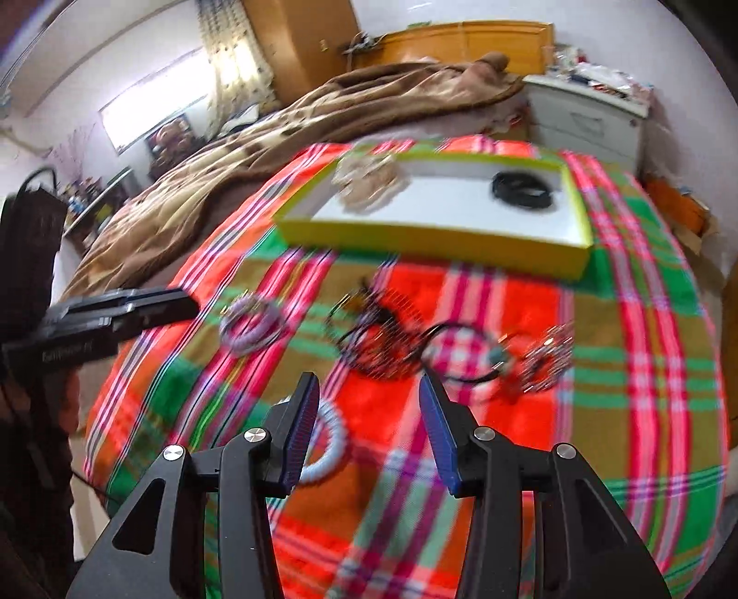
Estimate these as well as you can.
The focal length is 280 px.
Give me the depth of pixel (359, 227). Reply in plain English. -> 8.7 inches, roughly.
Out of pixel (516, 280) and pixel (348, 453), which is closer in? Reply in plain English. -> Pixel (348, 453) is closest.
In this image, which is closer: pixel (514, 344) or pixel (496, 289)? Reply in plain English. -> Pixel (514, 344) is closest.
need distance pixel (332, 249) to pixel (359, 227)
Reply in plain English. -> Around 1.7 inches, point to point.
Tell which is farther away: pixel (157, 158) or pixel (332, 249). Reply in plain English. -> Pixel (157, 158) lies farther out.
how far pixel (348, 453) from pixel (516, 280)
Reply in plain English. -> Around 6.3 inches.
